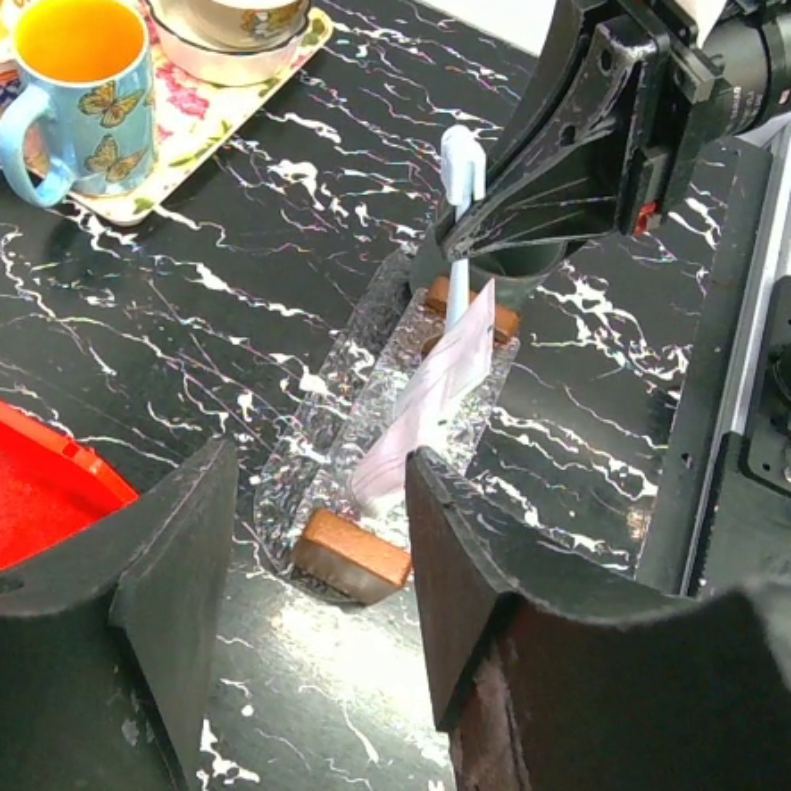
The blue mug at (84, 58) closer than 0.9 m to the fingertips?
Yes.
